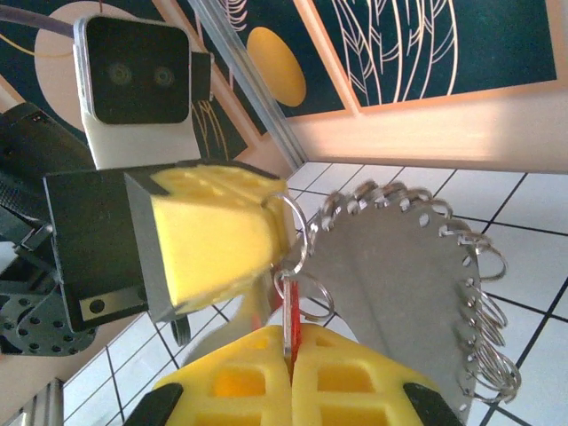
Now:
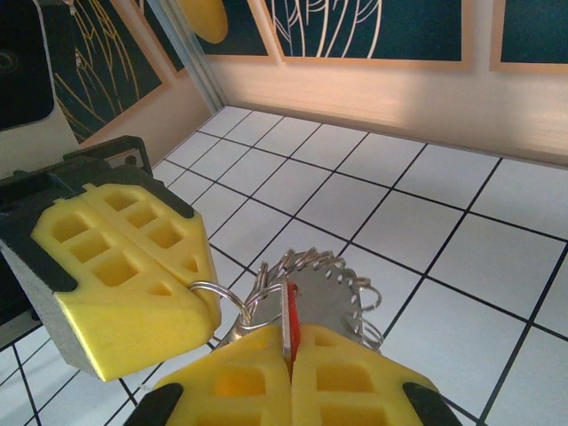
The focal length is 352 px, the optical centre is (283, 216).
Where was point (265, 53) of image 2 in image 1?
[342, 107]
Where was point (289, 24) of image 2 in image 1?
[364, 76]
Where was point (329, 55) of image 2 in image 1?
[406, 99]
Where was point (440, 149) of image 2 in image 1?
[544, 177]
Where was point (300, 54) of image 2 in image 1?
[377, 103]
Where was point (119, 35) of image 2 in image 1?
[212, 109]
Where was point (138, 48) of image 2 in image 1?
[227, 118]
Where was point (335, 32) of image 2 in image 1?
[411, 75]
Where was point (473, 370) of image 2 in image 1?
out of view
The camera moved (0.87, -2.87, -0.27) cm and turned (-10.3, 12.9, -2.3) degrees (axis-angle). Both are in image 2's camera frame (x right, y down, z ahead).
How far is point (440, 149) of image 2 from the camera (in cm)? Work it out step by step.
Match in image 1: (544, 177)
Lens distortion: small
With the camera's turn undone = (544, 177) rotated by (10.3, -12.9, 2.3) degrees = (445, 128)
Shift in y = 128 − 149 = -21 px
Pixels from centre = 128 − 216 = -88 px
Depth = (focal length × move down − pixels from centre × move ahead) ÷ shift = (352 × (-2.87) − (-88) × (-0.27)) ÷ (-21) = (-1010.24 − 23.76) ÷ (-21) = -1034 ÷ (-21) = 49.2 cm
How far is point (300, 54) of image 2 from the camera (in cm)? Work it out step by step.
Match in image 1: (377, 103)
Lens distortion: small
With the camera's turn undone = (377, 103) rotated by (10.3, -12.9, 2.3) degrees = (305, 36)
Shift in y = 36 − 54 = -18 px
Pixels from centre = 36 − 216 = -180 px
Depth = (focal length × move down − pixels from centre × move ahead) ÷ shift = (352 × (-2.87) − (-180) × (-0.27)) ÷ (-18) = (-1010.24 − 48.6) ÷ (-18) = -1058.84 ÷ (-18) = 58.8 cm
